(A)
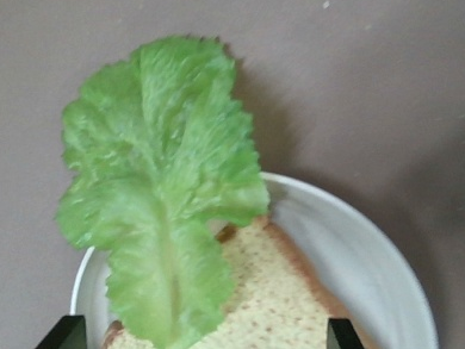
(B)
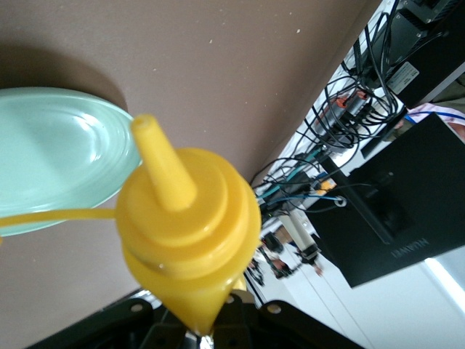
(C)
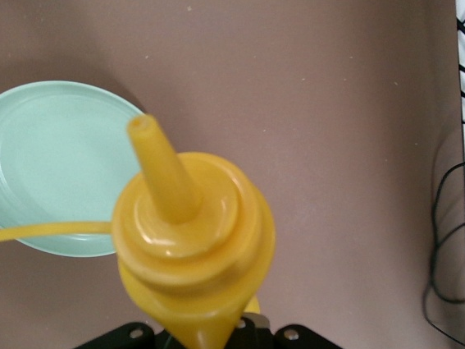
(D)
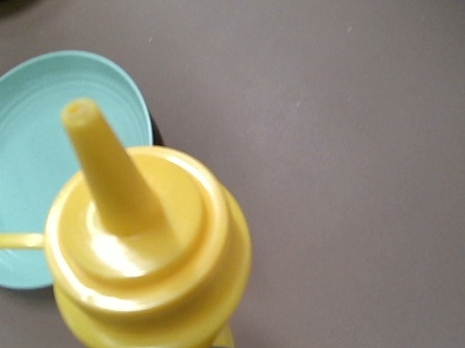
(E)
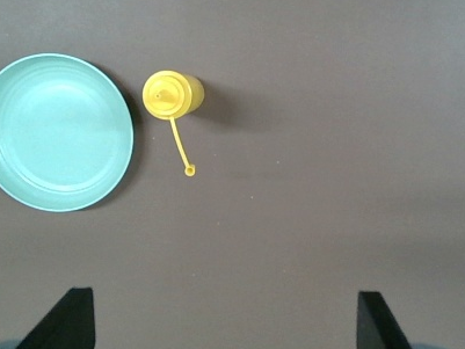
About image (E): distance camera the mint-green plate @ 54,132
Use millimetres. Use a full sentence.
The distance from the camera to the mint-green plate @ 54,132 comes out to 587 mm.

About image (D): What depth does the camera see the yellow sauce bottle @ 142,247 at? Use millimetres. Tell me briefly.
The yellow sauce bottle @ 142,247 sits 73 mm from the camera.

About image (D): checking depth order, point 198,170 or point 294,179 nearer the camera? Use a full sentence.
In the depth comparison of point 198,170 and point 294,179, the closer one is point 198,170.

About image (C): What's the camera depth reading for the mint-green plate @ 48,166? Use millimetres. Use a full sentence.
Relative to the camera, the mint-green plate @ 48,166 sits at a depth of 344 mm.

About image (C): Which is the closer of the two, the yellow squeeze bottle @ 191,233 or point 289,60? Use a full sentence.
In the depth comparison of the yellow squeeze bottle @ 191,233 and point 289,60, the closer one is the yellow squeeze bottle @ 191,233.

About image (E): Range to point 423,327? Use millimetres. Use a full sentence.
From where the picture was taken, point 423,327 is about 608 mm away.

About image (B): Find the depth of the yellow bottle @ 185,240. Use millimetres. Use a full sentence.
The distance from the camera to the yellow bottle @ 185,240 comes out to 81 mm.

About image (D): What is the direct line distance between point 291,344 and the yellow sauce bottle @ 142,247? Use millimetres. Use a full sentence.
The direct distance between point 291,344 and the yellow sauce bottle @ 142,247 works out to 214 mm.

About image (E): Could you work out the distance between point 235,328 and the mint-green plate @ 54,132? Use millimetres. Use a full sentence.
A string stretched from point 235,328 to the mint-green plate @ 54,132 would measure 355 mm.

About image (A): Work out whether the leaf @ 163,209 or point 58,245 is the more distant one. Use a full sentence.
Out of the leaf @ 163,209 and point 58,245, the one further from the camera is point 58,245.

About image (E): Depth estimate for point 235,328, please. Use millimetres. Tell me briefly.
Point 235,328 lies at roughly 630 mm from the camera.

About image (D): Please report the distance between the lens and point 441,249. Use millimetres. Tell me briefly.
Along the camera's viewing axis, point 441,249 is 253 mm out.

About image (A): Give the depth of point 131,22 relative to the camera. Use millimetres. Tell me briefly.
The camera is separated from point 131,22 by 254 mm.

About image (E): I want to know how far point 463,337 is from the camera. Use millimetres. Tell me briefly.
The distance between the lens and point 463,337 is 607 mm.

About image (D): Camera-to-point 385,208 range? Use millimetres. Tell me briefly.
Looking through the camera, point 385,208 is about 267 mm away.

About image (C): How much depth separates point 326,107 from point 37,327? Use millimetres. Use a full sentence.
Behind point 326,107, at a greater camera distance, sits point 37,327, by 61 mm.

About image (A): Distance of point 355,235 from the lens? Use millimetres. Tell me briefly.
The z-distance from the camera to point 355,235 is 229 mm.

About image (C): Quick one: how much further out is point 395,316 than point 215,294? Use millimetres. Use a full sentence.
How much farther point 395,316 is than point 215,294 from the camera: 503 mm.

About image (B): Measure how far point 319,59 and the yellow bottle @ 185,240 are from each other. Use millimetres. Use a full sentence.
In the real scene, point 319,59 and the yellow bottle @ 185,240 are separated by 423 mm, point to point.

